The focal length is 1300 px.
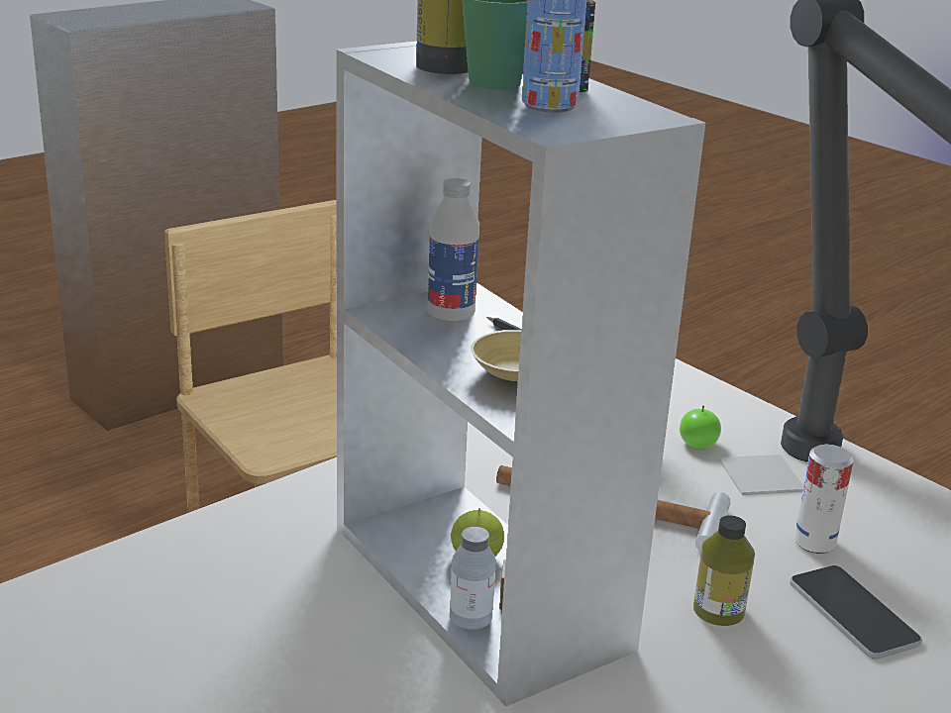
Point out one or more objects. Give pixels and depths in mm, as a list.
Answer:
- tile (761, 474): 1801 mm
- phone (856, 612): 1523 mm

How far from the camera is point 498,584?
152.3 centimetres

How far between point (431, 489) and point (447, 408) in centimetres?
11.7

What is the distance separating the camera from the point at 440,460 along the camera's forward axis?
1.670 meters

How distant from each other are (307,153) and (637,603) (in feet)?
15.849

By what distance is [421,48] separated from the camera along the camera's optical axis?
4.272 ft

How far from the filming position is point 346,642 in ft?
4.739

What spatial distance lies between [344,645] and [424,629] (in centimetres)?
9.4

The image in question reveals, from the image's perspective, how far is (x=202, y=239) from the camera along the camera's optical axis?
109.66 inches

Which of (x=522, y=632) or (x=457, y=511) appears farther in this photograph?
(x=457, y=511)

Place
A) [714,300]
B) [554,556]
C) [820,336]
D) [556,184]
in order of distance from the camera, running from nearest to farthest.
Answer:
[556,184] → [554,556] → [820,336] → [714,300]

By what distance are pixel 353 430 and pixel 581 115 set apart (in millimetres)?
550

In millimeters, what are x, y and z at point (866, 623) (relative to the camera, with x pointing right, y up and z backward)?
(454, -310, -1505)

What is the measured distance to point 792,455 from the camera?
1.852 metres

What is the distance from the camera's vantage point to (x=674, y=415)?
195.4 cm

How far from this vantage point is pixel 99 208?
133.12 inches

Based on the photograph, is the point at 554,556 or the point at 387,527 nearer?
the point at 554,556

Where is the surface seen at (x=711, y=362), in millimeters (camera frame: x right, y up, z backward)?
(770, -21, -4222)
